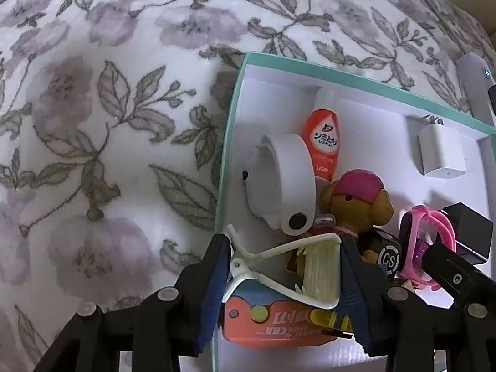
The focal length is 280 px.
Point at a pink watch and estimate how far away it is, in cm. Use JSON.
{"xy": [411, 271], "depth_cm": 17.4}
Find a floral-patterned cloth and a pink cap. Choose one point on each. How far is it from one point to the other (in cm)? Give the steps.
Floral-patterned cloth: pixel (82, 46), depth ≈ 17.2 cm
Pink cap: pixel (360, 184), depth ≈ 16.2 cm
Gap in the image plane ≈ 23.9 cm
Depth gap = 17.2 - 16.2 = 1.0 cm
Straight-line distance = sqrt(gap in the image plane^2 + depth gap^2) = sqrt(23.9^2 + 1.0^2) = 23.9 cm
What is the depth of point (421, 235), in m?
0.206
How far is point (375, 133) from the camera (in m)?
0.221
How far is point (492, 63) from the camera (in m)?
0.363
